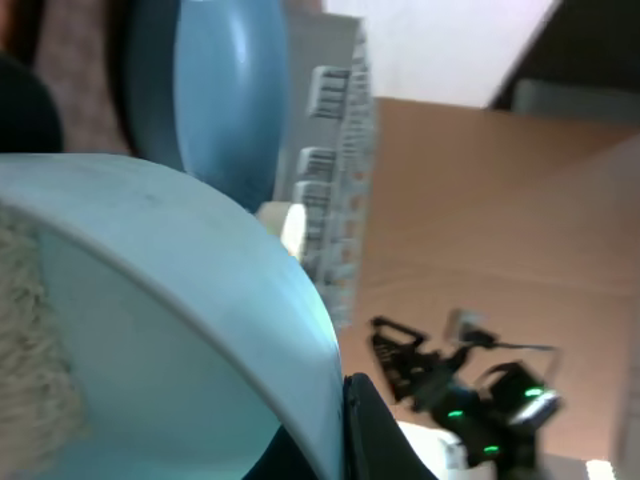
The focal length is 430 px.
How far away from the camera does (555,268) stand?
3.426ft

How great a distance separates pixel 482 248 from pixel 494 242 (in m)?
0.03

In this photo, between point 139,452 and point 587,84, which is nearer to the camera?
point 139,452

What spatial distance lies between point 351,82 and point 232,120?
18.2 cm

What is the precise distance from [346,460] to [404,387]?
0.44 meters

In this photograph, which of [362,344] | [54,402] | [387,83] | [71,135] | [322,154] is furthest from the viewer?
[362,344]

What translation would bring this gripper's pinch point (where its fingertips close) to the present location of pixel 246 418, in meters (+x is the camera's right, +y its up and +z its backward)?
(-0.024, -0.019, -0.034)

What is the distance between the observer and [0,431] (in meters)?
0.11

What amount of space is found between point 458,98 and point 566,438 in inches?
34.83

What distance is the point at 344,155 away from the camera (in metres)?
0.51

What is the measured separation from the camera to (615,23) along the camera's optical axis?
0.81 metres

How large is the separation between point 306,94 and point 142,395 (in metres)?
0.43

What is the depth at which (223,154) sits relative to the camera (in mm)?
383

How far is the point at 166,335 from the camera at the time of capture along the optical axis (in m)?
0.13

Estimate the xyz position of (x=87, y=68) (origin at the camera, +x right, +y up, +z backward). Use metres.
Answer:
(-0.122, 0.090, -0.230)

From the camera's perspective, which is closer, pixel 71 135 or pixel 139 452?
pixel 139 452

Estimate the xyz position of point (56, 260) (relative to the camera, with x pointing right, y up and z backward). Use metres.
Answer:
(-0.071, -0.006, -0.118)

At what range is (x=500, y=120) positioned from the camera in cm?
105.7

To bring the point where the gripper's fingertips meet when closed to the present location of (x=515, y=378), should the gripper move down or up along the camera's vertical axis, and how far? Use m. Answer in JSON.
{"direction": "down", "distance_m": 0.129}

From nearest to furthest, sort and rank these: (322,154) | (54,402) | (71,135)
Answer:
(54,402)
(71,135)
(322,154)

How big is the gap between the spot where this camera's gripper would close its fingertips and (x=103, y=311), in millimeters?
71

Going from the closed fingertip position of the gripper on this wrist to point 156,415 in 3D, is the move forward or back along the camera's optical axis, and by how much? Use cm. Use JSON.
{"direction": "forward", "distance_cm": 3.7}

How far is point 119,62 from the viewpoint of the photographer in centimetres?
25.3

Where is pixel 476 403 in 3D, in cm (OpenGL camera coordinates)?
(18.8, -19.6, -51.1)

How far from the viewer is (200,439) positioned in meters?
0.13

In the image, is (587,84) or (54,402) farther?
(587,84)

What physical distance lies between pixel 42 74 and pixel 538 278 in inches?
43.02
